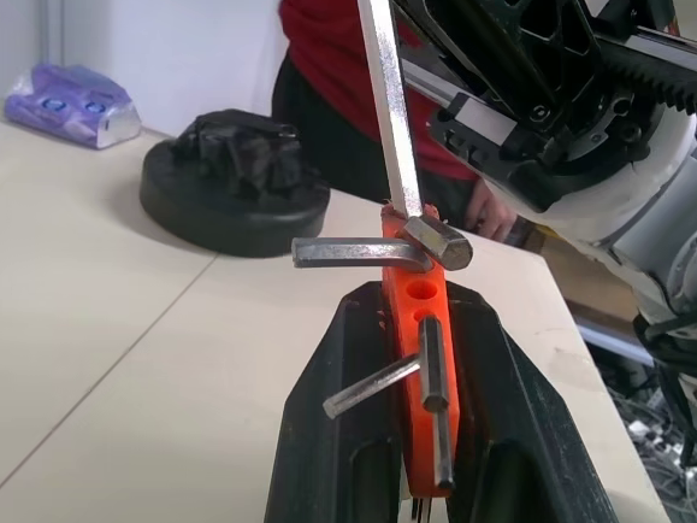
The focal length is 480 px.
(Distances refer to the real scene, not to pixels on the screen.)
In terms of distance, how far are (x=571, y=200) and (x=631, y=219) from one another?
0.173 feet

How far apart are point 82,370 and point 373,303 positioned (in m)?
0.265

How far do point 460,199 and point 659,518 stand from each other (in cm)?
47.9

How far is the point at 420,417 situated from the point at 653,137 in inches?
3.96

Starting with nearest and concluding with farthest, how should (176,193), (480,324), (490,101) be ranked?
(480,324) < (490,101) < (176,193)

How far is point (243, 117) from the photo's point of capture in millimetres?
544

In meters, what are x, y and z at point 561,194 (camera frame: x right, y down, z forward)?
(0.054, -0.017, 0.119)

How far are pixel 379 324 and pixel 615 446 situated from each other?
0.389 m

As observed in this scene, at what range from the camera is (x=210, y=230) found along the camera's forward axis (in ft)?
1.389

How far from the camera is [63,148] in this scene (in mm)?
516

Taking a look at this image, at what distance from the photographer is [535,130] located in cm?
10.9

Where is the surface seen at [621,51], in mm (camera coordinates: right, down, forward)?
(57, -44, 97)

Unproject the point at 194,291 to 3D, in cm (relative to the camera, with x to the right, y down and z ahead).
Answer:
(-12.2, 2.4, 37.9)

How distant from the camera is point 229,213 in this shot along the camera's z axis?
422 mm

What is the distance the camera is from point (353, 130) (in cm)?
68.0

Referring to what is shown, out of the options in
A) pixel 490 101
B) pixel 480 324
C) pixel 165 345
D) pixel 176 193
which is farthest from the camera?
pixel 176 193

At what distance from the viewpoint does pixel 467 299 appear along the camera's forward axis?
7.8cm

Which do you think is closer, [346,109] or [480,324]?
[480,324]

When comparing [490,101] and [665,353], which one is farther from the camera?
[665,353]

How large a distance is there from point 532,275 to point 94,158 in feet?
1.819

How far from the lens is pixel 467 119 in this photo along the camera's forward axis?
0.119 m

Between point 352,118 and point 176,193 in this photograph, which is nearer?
point 176,193

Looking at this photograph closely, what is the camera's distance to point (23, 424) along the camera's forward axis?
0.243 meters
